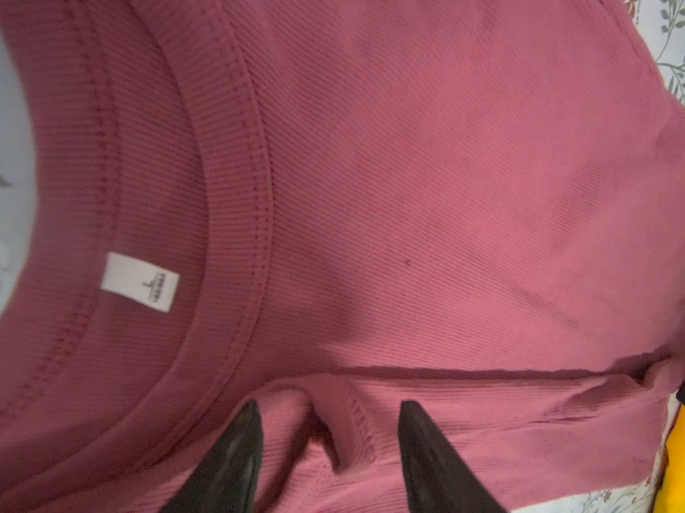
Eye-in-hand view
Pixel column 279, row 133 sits 3.6 inches from the camera.
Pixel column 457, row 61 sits 4.1 inches from the camera.
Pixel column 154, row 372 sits 3.7 inches from the camera.
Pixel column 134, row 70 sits 3.0 inches from the camera.
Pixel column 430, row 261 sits 4.6 inches from the camera.
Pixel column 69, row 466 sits 3.5 inches from the camera.
